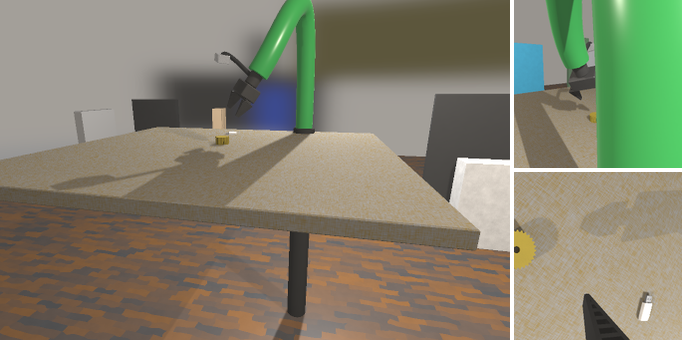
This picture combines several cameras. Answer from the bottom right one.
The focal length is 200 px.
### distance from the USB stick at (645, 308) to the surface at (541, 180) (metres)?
~0.252 metres

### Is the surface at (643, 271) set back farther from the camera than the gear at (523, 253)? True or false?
True

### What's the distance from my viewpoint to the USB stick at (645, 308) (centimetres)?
~32.0 centimetres

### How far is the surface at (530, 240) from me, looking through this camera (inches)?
~8.5 inches

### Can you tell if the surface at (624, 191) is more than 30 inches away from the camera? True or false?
False

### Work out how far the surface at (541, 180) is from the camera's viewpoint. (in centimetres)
~24.3 centimetres

